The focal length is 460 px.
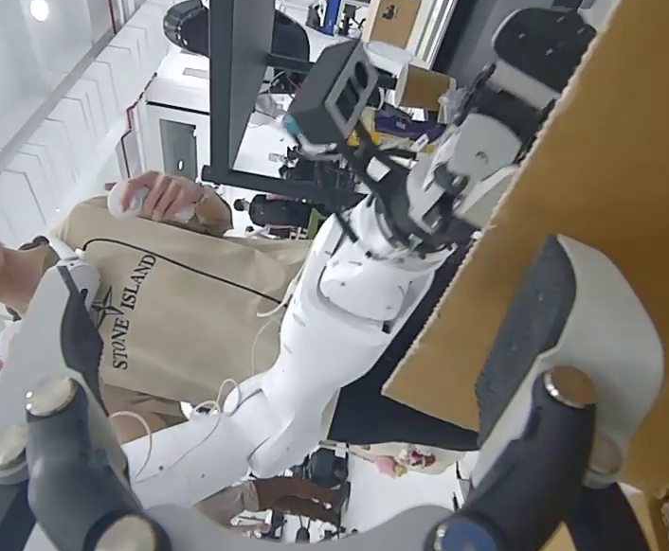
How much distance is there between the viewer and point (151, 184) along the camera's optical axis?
835 mm

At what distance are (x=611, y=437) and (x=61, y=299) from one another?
0.361 feet

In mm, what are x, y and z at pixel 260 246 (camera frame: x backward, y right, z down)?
(-852, -141, -44)

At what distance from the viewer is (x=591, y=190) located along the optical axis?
11.2 cm

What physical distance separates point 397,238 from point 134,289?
60.7cm

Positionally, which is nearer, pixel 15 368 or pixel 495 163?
pixel 15 368

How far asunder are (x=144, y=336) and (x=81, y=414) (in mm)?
758

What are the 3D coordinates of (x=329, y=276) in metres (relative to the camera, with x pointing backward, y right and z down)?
(-0.407, -0.006, 0.005)

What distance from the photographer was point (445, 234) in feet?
0.95

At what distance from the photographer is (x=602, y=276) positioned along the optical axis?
0.286 ft

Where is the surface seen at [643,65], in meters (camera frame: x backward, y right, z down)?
(-0.091, 0.065, -0.043)

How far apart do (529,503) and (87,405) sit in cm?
7.0

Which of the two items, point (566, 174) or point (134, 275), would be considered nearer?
point (566, 174)

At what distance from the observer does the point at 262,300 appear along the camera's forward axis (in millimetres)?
792

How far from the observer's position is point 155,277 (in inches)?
31.29

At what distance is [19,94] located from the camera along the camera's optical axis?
3783 mm

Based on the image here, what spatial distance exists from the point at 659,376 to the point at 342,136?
0.722 feet

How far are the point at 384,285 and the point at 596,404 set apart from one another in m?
0.31

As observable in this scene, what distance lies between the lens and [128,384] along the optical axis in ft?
2.54

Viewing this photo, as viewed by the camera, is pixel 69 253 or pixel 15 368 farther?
pixel 69 253

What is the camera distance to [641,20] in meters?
0.09

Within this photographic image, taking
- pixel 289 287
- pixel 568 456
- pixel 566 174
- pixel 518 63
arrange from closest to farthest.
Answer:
pixel 568 456 → pixel 566 174 → pixel 518 63 → pixel 289 287

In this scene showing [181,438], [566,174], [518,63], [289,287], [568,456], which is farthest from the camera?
[289,287]
